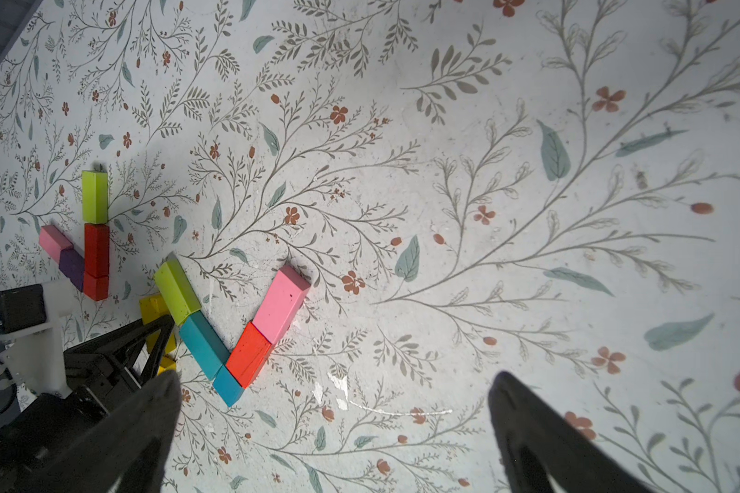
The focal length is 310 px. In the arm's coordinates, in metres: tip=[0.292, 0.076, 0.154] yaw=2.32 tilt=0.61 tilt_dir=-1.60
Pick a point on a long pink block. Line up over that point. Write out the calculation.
Long pink block: at (288, 290)
Where the gripper would land: (429, 275)
Error right in the image ~ -0.114 m
Error up in the image ~ -0.023 m
Image right, in the arm's axes = (cos(yaw), sin(yaw)) = (cos(2.32), sin(2.32)) = (-0.681, 0.732)
Image up, in the arm's axes = (-sin(yaw), cos(yaw)) = (-0.732, -0.681)
Move = error right * image right + error up * image up = -0.114 * (-0.681, 0.732) + (-0.023) * (-0.732, -0.681) = (0.094, -0.068) m
Goal = tip + move = (0.292, 0.076) + (0.094, -0.068) = (0.386, 0.008) m
Distance to move = sqrt(0.094**2 + (-0.068)**2) = 0.116 m
Lined up already (within 0.02 m)? 0.116 >= 0.02, so no
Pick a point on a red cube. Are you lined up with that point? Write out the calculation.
Red cube: at (96, 230)
Where the gripper would land: (429, 275)
Error right in the image ~ -0.404 m
Error up in the image ~ 0.007 m
Image right, in the arm's axes = (cos(yaw), sin(yaw)) = (cos(2.32), sin(2.32)) = (-0.681, 0.732)
Image up, in the arm's axes = (-sin(yaw), cos(yaw)) = (-0.732, -0.681)
Move = error right * image right + error up * image up = -0.404 * (-0.681, 0.732) + 0.007 * (-0.732, -0.681) = (0.270, -0.300) m
Goal = tip + move = (0.292, 0.076) + (0.270, -0.300) = (0.562, -0.224) m
Distance to move = sqrt(0.270**2 + (-0.300)**2) = 0.404 m
Lined up (within 0.02 m)? 0.404 >= 0.02, so no
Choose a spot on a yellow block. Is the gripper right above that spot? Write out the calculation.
Yellow block: at (152, 303)
Where the gripper would land: (429, 275)
Error right in the image ~ -0.294 m
Error up in the image ~ -0.062 m
Image right, in the arm's axes = (cos(yaw), sin(yaw)) = (cos(2.32), sin(2.32)) = (-0.681, 0.732)
Image up, in the arm's axes = (-sin(yaw), cos(yaw)) = (-0.732, -0.681)
Move = error right * image right + error up * image up = -0.294 * (-0.681, 0.732) + (-0.062) * (-0.732, -0.681) = (0.246, -0.173) m
Goal = tip + move = (0.292, 0.076) + (0.246, -0.173) = (0.538, -0.097) m
Distance to move = sqrt(0.246**2 + (-0.173)**2) = 0.301 m
Lined up (within 0.02 m)? 0.301 >= 0.02, so no
